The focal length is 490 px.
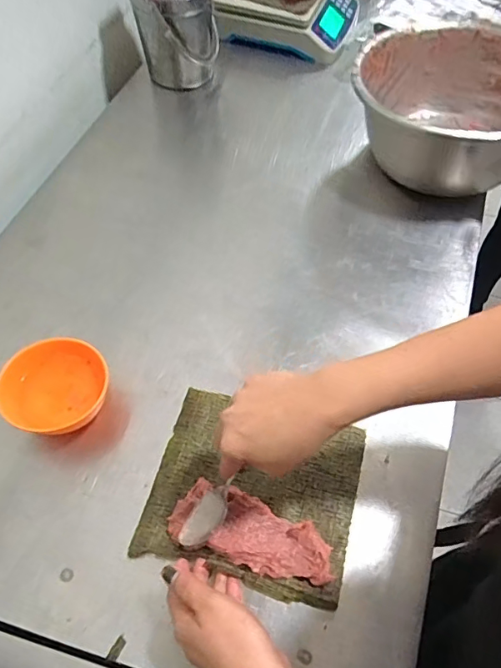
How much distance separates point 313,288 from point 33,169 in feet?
1.50

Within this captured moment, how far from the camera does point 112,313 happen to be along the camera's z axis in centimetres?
59.9

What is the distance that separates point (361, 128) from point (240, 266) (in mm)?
336

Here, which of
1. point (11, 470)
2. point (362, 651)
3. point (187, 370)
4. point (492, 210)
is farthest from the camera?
point (492, 210)

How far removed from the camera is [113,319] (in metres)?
0.59

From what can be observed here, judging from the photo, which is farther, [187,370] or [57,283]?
[57,283]

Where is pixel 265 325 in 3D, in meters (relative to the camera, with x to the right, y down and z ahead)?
(0.019, -0.008, 0.591)

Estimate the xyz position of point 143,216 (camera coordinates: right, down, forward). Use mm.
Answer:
(-140, -153, 694)

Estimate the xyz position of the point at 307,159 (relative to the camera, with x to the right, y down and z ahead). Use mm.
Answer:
(89, -261, 778)

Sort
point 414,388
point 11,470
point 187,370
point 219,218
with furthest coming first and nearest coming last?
1. point 219,218
2. point 187,370
3. point 11,470
4. point 414,388

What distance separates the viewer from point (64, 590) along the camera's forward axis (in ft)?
1.40

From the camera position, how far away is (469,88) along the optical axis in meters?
0.79

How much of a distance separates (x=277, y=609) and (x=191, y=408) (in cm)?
21.7

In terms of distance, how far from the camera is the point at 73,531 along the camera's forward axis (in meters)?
0.46

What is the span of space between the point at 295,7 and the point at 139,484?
2.763ft

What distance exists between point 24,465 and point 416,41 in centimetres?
77.5

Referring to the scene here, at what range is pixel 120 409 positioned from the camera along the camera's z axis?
1.747 ft

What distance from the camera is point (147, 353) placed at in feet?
1.88

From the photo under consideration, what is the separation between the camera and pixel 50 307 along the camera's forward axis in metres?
0.61

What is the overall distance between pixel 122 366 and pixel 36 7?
0.60 meters

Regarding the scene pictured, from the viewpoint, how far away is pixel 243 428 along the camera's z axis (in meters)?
0.36

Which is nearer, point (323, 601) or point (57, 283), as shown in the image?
point (323, 601)

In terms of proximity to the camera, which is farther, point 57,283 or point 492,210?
point 492,210
